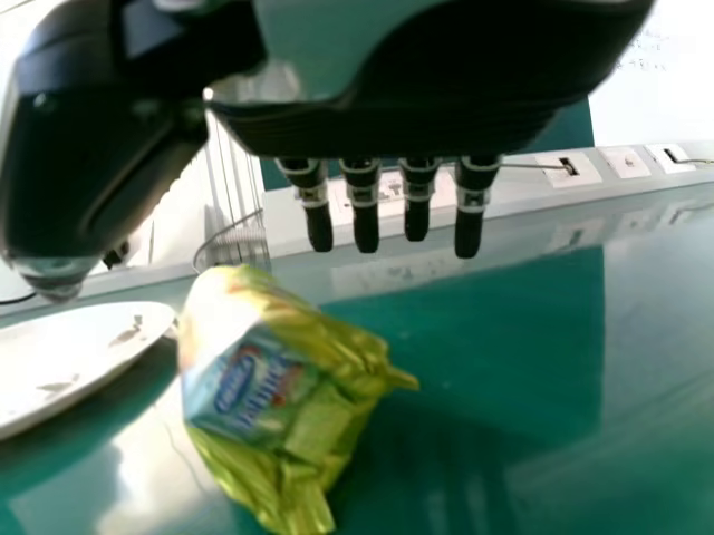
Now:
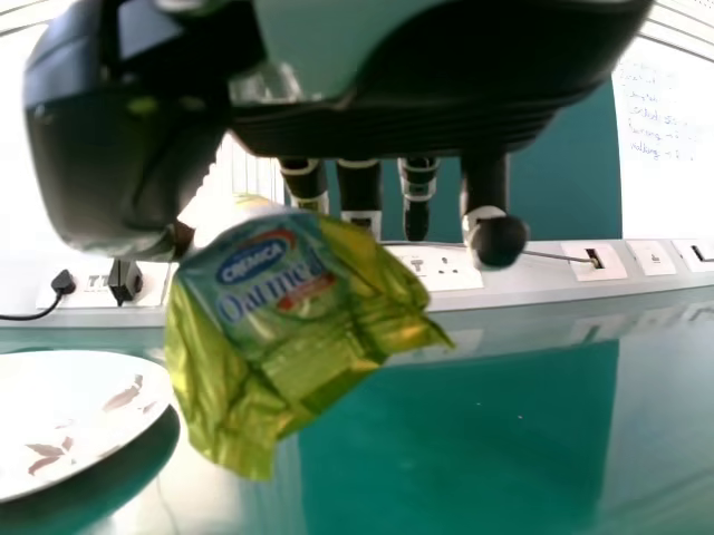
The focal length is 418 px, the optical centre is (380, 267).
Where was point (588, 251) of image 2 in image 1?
[562, 160]
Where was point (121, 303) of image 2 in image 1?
[110, 267]
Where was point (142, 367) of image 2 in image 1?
[141, 308]
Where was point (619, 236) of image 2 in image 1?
[591, 145]
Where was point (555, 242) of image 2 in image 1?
[528, 155]
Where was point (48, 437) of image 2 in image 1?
[58, 378]
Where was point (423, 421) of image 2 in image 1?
[415, 305]
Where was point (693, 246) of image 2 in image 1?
[665, 150]
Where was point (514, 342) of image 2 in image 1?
[497, 242]
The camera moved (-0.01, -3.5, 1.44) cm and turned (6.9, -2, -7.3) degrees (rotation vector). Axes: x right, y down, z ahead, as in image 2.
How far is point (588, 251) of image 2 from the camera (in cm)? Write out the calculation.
Same point in image 1: (562, 160)
Lens distortion: too large to triangulate
Estimated depth ~ 69.2 cm
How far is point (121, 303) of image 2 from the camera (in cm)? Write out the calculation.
Same point in image 1: (110, 267)
Lens distortion: too large to triangulate
Estimated depth ~ 53.3 cm
